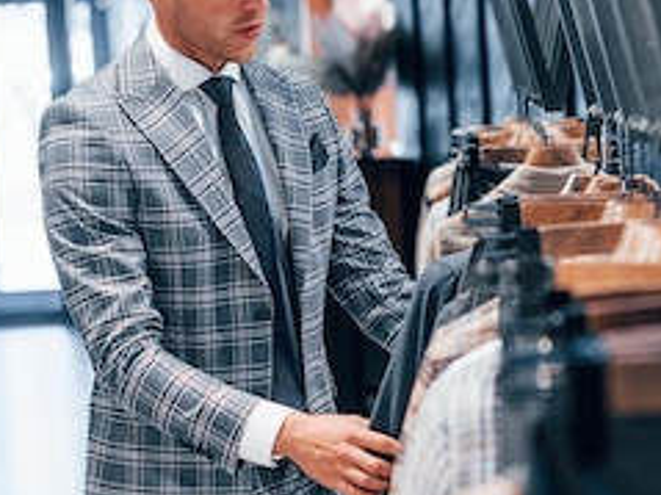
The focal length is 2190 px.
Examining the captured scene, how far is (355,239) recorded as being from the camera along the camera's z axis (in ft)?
10.5

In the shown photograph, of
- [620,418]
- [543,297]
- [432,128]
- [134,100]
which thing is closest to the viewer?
[620,418]

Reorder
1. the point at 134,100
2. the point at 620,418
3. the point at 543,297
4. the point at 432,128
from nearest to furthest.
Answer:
1. the point at 620,418
2. the point at 543,297
3. the point at 134,100
4. the point at 432,128

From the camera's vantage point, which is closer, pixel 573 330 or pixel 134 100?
pixel 573 330

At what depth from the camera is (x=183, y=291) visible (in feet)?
9.61

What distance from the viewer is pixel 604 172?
342 cm

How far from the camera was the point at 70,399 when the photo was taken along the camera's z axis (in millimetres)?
12322

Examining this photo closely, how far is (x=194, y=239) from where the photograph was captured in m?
2.92

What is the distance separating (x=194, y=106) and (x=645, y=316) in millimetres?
1338

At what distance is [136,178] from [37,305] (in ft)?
46.6

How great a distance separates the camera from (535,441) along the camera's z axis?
1397mm

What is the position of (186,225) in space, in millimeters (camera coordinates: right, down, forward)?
(-190, -29, 2919)

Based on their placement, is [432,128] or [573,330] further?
[432,128]

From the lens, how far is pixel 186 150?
2.91 meters

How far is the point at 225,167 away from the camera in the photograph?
297 centimetres

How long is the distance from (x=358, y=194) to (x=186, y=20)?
453 millimetres

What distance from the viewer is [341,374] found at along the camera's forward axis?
7074 millimetres

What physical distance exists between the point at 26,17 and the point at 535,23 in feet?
39.5

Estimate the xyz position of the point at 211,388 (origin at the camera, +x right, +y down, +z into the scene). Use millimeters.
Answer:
(-150, 179, 2784)

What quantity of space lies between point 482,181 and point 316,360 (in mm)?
956

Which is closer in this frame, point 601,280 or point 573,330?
point 573,330

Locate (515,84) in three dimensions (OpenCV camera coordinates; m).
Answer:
(0.48, -0.42, 5.64)

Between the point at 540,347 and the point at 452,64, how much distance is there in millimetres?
9692
